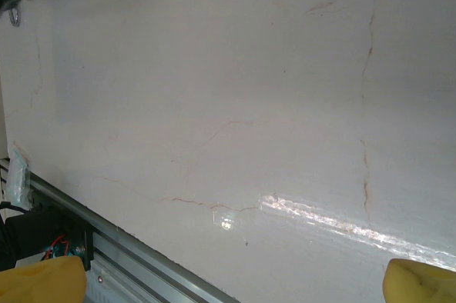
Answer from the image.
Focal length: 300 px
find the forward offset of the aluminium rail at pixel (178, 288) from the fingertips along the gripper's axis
5.6 in
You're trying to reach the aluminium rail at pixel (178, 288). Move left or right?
left
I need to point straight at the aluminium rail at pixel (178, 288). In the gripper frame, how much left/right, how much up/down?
2.1 in left / 6.7 in down
